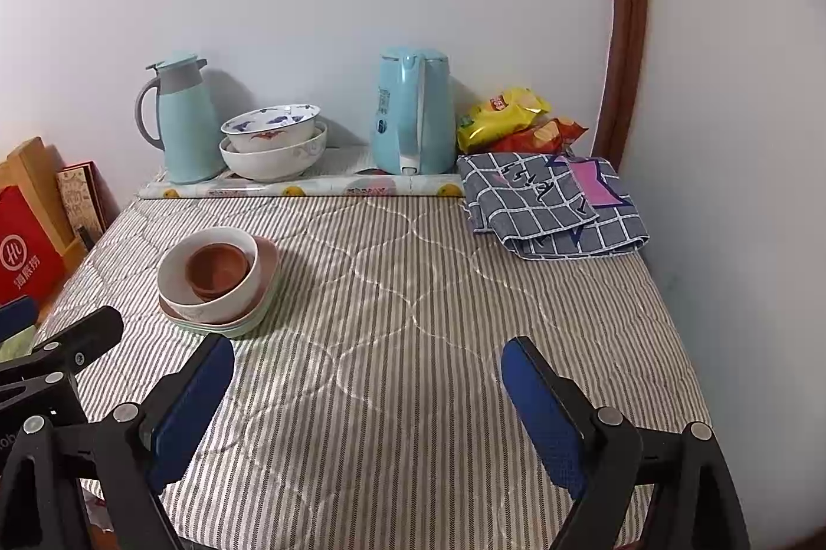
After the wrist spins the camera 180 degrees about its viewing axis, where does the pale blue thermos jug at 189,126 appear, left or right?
right

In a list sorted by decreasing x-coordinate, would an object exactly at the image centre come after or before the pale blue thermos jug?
before

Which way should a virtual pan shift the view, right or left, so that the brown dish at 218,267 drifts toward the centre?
left

